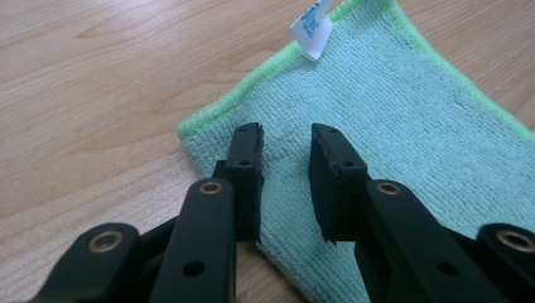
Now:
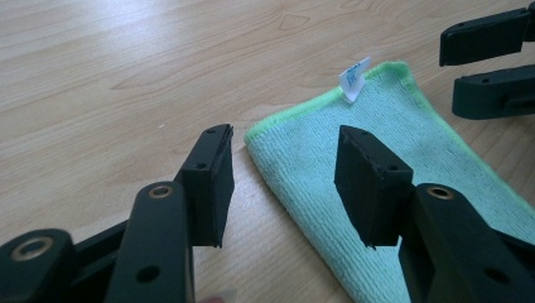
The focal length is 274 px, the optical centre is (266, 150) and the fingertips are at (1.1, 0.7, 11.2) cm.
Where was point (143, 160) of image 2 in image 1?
[115, 123]
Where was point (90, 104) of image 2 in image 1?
[50, 56]
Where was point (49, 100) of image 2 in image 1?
[0, 53]
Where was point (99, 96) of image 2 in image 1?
[61, 47]
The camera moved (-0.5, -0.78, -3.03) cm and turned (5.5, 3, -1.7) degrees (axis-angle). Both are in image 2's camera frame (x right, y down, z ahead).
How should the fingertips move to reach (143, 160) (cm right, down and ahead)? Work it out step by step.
Match in image 1: (115, 123)
Lens distortion: small
Without the rotation = (115, 123) rotated by (-5.5, -3, 1.7) degrees = (97, 144)
Parallax in x = 97 - 143 = -46 px
Pixels from centre = 97 - 266 = -169 px
Depth = (focal length * move right - pixels from centre * move ahead) / parallax = (274 * (-0.5) - (-169) * (-3.03)) / (-46) = (-137 - 512.07) / (-46) = -649.07 / (-46) = 14.1 cm
Right of the camera = (x - centre x) * depth / focal length = (143 - 266) * 14.1 / 274 = -6.3 cm
Down from the camera = (y - centre y) * depth / focal length = (160 - 150) * 14.1 / 274 = 0.5 cm
Offset = (right, down, depth) - fingertips = (-6.3, 0.5, 14.1) - (1.1, 0.7, 11.2) = (-7.4, -0.2, 2.9) cm
Between the fingers? no
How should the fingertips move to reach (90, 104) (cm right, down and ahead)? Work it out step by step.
Match in image 1: (50, 56)
Lens distortion: small
Without the rotation = (50, 56) rotated by (-5.5, -3, 1.7) degrees = (35, 75)
Parallax in x = 35 - 90 = -55 px
Pixels from centre = 35 - 266 = -231 px
Depth = (focal length * move right - pixels from centre * move ahead) / parallax = (274 * (-0.5) - (-231) * (-3.03)) / (-55) = (-137 - 699.93) / (-55) = -836.93 / (-55) = 15.2 cm
Right of the camera = (x - centre x) * depth / focal length = (90 - 266) * 15.2 / 274 = -9.8 cm
Down from the camera = (y - centre y) * depth / focal length = (104 - 150) * 15.2 / 274 = -2.6 cm
Offset = (right, down, depth) - fingertips = (-9.8, -2.6, 15.2) - (1.1, 0.7, 11.2) = (-10.9, -3.3, 4.0) cm
Between the fingers? no
